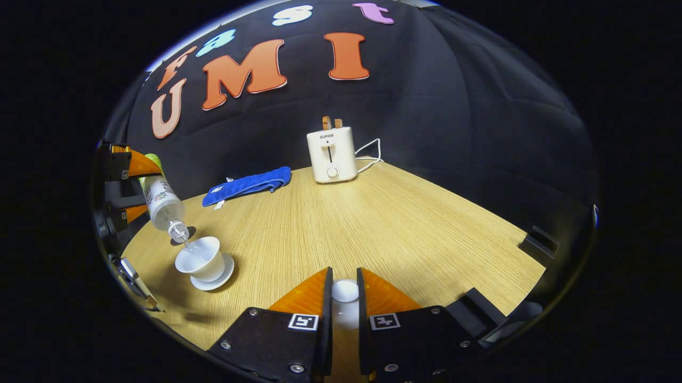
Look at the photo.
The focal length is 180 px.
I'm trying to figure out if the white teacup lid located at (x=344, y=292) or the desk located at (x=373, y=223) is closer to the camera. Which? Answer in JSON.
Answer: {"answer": "white teacup lid"}
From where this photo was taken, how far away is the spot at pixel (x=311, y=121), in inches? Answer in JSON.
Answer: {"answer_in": 26}
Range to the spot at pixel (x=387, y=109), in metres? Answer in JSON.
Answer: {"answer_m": 0.71}
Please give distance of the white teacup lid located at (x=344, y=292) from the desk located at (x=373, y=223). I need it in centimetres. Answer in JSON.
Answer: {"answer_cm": 18}
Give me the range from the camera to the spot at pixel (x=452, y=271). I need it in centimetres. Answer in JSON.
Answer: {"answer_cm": 15}
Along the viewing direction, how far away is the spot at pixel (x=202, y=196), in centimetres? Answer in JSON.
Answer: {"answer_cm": 63}
